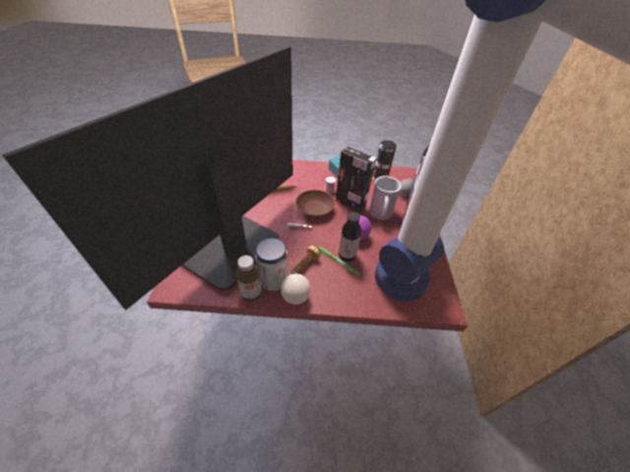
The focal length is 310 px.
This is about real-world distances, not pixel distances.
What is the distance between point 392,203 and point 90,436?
1246mm

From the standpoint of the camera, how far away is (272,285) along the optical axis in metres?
0.70

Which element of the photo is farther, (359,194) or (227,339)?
(227,339)

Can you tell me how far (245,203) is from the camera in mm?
766

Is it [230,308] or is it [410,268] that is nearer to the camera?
[410,268]

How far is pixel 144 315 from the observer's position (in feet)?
4.41

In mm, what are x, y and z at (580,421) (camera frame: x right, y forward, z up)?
(965, 1122, -675)

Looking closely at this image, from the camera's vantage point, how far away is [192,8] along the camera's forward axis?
2048 millimetres

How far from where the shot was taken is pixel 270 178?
812 millimetres

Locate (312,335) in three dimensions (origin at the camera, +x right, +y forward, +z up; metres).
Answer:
(-0.010, 1.308, -0.424)

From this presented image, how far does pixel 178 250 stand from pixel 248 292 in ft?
0.56

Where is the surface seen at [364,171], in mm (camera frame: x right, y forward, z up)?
(133, 823, 172)

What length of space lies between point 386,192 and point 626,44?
54.5 centimetres

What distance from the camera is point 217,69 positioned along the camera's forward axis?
2142mm

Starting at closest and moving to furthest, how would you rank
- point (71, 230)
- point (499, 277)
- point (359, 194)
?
1. point (71, 230)
2. point (359, 194)
3. point (499, 277)

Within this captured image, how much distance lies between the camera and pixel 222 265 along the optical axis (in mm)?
757

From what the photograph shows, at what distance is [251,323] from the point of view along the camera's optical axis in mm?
1337

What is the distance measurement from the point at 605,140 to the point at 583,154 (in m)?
0.06

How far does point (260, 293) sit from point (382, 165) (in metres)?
0.56

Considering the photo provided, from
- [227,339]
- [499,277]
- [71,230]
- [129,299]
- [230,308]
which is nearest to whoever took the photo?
[71,230]

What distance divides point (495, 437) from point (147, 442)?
46.89 inches

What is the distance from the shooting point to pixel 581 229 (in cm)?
74.7

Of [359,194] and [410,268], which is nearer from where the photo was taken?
[410,268]
